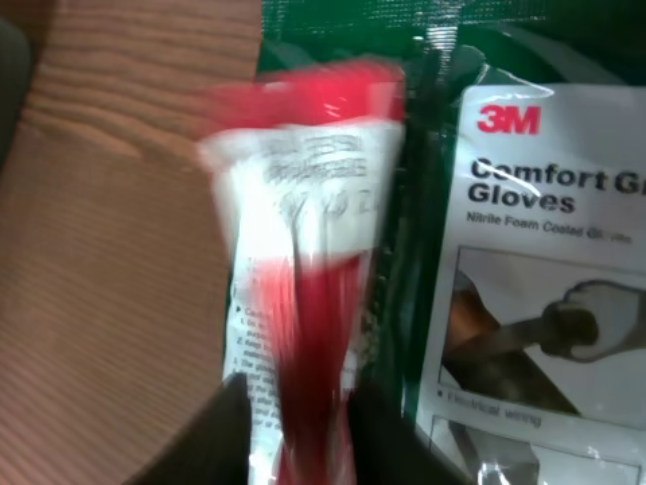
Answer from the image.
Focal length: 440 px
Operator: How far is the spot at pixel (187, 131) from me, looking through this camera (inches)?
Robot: 8.2 inches
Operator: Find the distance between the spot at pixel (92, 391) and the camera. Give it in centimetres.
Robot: 20.0 centimetres
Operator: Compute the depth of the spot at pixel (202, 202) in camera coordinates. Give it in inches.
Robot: 7.8 inches
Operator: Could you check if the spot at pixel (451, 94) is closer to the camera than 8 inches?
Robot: yes
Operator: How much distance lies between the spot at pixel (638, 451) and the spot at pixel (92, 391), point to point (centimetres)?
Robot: 20.7 centimetres
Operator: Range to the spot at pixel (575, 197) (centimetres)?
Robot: 11.4 centimetres
